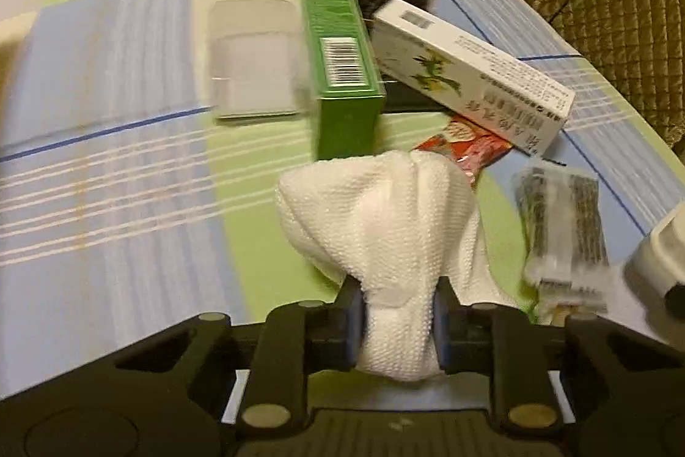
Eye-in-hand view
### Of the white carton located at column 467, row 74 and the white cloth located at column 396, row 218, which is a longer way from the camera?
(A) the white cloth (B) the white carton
(B)

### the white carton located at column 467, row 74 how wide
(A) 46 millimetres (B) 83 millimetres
(A)

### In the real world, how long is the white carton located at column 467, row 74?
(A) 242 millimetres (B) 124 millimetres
(B)

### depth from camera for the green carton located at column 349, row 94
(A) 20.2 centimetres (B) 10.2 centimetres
(A)

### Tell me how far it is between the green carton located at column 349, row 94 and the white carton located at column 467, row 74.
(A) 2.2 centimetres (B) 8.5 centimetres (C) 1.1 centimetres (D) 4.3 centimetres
(B)

